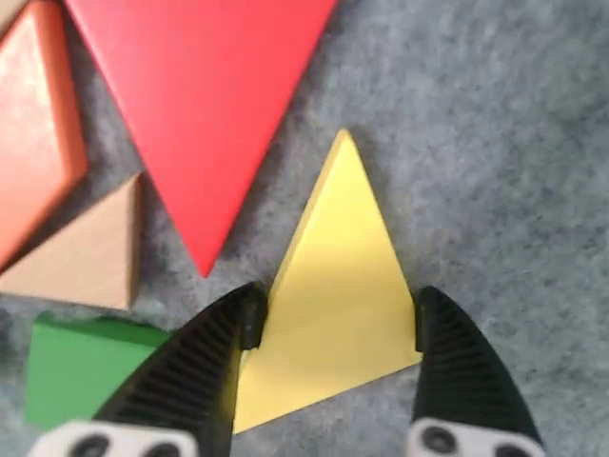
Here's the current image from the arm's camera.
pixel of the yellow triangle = (x=343, y=229)
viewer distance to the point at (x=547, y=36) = 9.3 centimetres
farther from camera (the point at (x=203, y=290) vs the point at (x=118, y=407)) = the point at (x=203, y=290)
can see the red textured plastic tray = no
